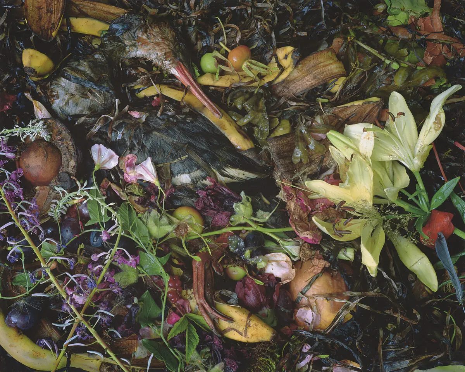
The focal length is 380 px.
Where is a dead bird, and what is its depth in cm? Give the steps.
Position in the image: (105, 63)
Edge pixels: (46, 95), (183, 42)
Size in the image = √((183 - 46)² + (95 - 42)²) = 147 px
True size ≈ 12.7 cm
Depth = focal length · true size / size in the image = 380 · 12.7 / 147 = 32.8 cm
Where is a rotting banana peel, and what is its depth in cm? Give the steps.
Position in the image: (204, 111)
Edge pixels: (134, 87), (252, 143)
Size in the image = √((252 - 134)² + (143 - 87)²) = 131 px
True size ≈ 11.7 cm
Depth = focal length · true size / size in the image = 380 · 11.7 / 131 = 33.9 cm
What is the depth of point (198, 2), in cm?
34.5
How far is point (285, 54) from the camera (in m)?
0.345
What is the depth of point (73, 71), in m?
0.328
